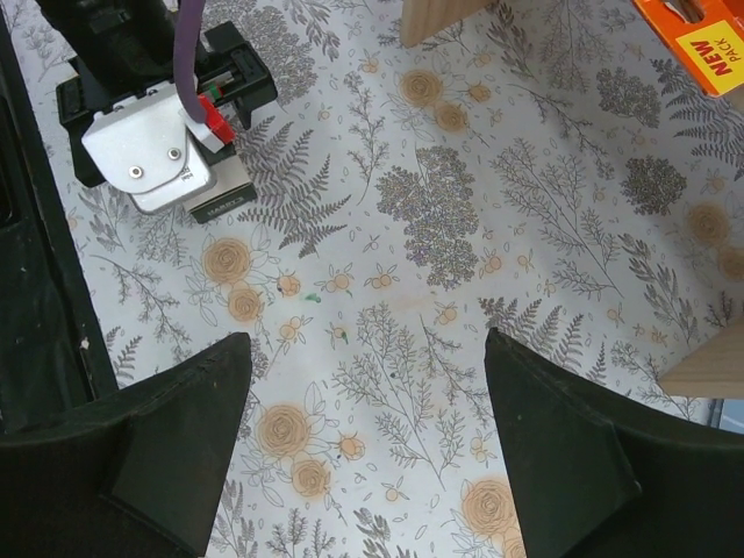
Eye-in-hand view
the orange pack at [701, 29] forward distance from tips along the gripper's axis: 112 millimetres.
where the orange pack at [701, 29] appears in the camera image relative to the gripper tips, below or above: Above.
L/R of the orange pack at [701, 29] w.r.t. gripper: Right.
